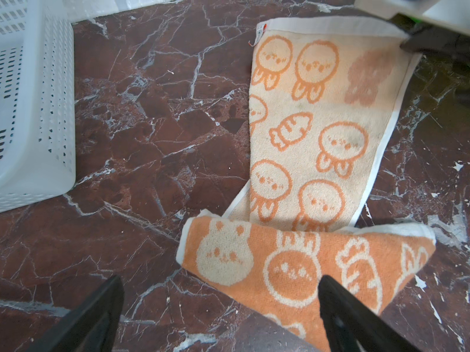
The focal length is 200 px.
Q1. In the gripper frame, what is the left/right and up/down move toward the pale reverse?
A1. right 11.8 centimeters, up 1.8 centimeters

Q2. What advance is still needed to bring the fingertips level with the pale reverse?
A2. about 17.3 centimeters

